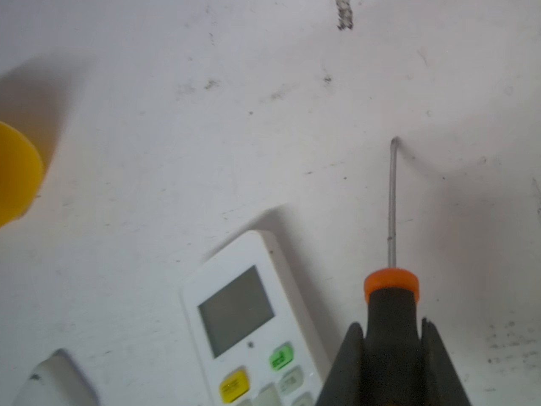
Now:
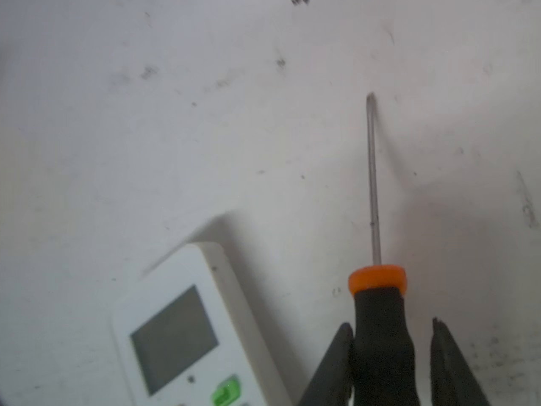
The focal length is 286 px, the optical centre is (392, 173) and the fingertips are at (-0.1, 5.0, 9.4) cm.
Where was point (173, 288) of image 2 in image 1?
[237, 267]
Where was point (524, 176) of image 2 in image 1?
[538, 183]
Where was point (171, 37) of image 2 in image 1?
[231, 55]
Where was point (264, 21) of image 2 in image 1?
[314, 44]
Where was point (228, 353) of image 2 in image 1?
[283, 323]
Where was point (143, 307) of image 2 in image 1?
[210, 283]
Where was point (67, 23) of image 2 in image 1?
[140, 40]
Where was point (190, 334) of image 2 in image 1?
[250, 306]
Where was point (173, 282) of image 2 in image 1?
[236, 262]
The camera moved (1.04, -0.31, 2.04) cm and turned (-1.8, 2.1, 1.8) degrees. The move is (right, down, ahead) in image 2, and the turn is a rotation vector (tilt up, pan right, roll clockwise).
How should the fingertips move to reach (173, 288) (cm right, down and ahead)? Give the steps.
Same point in image 1: (237, 267)
Lens distortion: small
With the camera's turn undone = (237, 267) rotated by (1.8, -2.1, -1.8) degrees = (228, 264)
Shift in x = 228 - 173 = 55 px
Pixels from centre = 228 - 392 = -164 px
Depth = (focal length * move right - pixels from centre * move ahead) / shift = (286 * 1.04 - (-164) * 2.04) / 55 = (297.44 - (-334.56)) / 55 = 632 / 55 = 11.5 cm
Right of the camera ~ -8.8 cm
Down from the camera ~ 4.3 cm
Offset = (right, down, depth) - fingertips = (-8.8, 4.3, 11.5) - (-0.1, 5.0, 9.4) = (-8.7, -0.7, 2.1) cm
Between the fingers? no
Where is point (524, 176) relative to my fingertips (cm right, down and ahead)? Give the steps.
Same point in image 1: (538, 183)
Lens distortion: small
With the camera's turn undone = (538, 183) rotated by (1.8, -2.1, -1.8) degrees = (525, 170)
Shift in y = 170 - 176 = -6 px, too small to triangulate
Estimated depth ~ 11.2 cm
Right of the camera = (x - centre x) * depth / focal length = (524 - 392) * 11.2 / 286 = 5.2 cm
Down from the camera = (y - centre y) * depth / focal length = (176 - 173) * 11.2 / 286 = 0.1 cm
Offset = (right, down, depth) - fingertips = (5.2, 0.1, 11.2) - (-0.1, 5.0, 9.4) = (5.3, -4.9, 1.8) cm
Between the fingers? no
